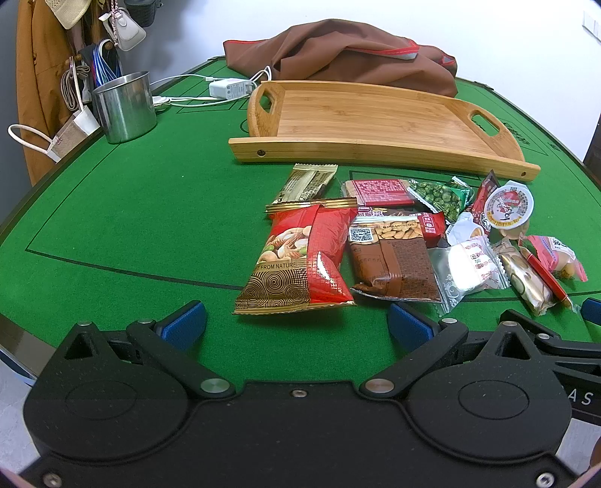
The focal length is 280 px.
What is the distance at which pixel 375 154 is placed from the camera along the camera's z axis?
0.263 meters

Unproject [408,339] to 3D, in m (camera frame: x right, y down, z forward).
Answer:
(0.051, 0.048, 0.117)

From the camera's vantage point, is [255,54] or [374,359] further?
[255,54]

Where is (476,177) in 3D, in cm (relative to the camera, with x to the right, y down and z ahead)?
(20.5, -6.8, 27.3)

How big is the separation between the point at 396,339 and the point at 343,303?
0.118ft

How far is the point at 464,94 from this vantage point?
59.0cm

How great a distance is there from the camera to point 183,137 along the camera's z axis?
33.4 cm

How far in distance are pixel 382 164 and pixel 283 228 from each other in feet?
0.534

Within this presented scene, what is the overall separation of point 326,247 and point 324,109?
287mm

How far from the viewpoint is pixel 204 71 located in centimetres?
66.8

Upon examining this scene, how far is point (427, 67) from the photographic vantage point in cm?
40.9

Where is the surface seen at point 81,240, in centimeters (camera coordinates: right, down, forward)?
(-19.8, 0.4, 19.8)

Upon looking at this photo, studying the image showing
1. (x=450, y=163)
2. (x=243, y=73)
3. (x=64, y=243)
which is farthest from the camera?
(x=243, y=73)

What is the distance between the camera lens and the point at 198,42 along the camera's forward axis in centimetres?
78.1

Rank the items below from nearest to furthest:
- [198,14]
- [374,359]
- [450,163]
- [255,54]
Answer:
[374,359], [450,163], [255,54], [198,14]

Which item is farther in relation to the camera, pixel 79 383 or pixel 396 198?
pixel 396 198

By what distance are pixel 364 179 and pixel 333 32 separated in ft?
1.202

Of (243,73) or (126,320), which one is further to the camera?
(243,73)

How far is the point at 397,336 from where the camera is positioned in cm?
13.2

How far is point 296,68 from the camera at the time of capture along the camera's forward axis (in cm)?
42.3

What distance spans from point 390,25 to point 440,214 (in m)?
0.859

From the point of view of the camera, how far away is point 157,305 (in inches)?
6.23

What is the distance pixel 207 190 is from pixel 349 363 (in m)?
0.191
